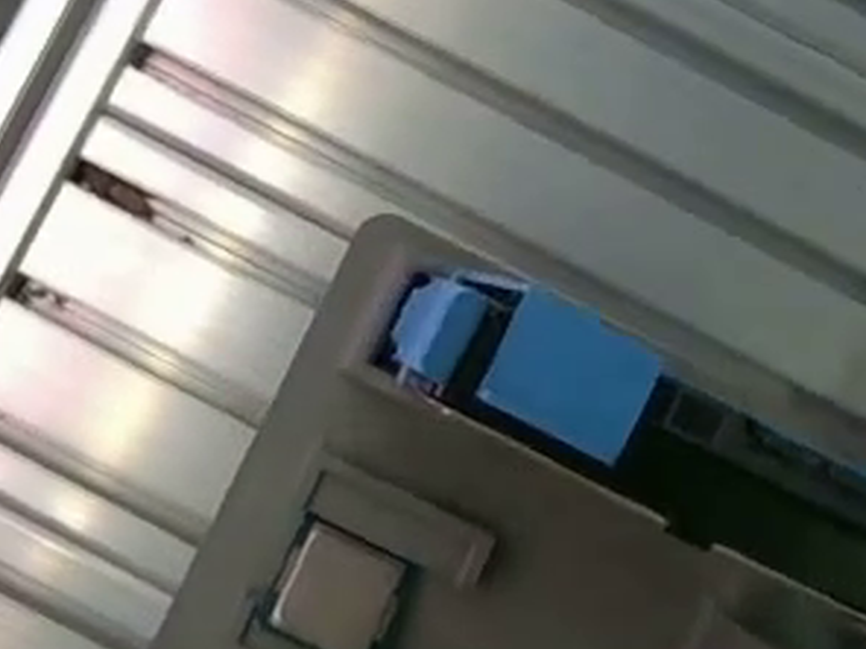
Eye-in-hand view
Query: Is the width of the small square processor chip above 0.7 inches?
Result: yep
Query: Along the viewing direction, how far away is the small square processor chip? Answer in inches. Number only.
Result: 13.1
